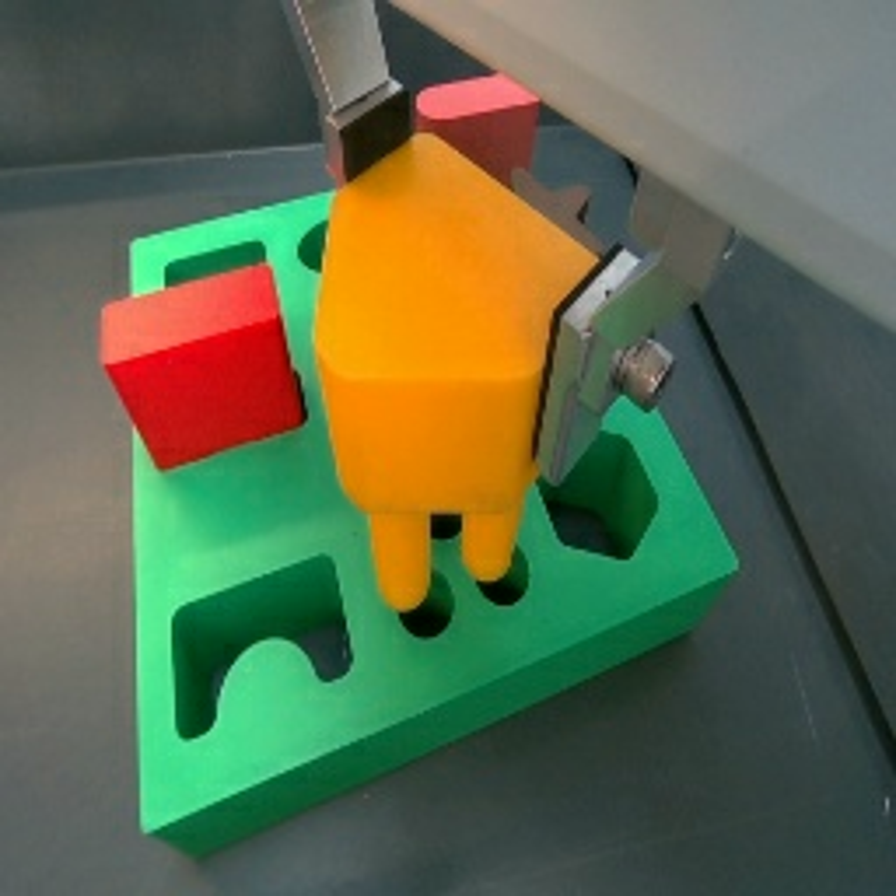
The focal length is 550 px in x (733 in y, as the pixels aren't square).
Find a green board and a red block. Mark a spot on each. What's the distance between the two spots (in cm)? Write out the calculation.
Green board: pixel (274, 680), depth ≈ 19.3 cm
Red block: pixel (201, 369), depth ≈ 20.4 cm
Difference across the image ≈ 9.0 cm
Depth difference = 20.4 − 19.3 = 1.1 cm
Total distance = √(difference across the image² + depth difference²) = √(9.0² + 1.1²) = 9.1 cm
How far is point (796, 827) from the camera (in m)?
0.22
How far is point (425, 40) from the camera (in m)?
0.39
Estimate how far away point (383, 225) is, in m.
0.13
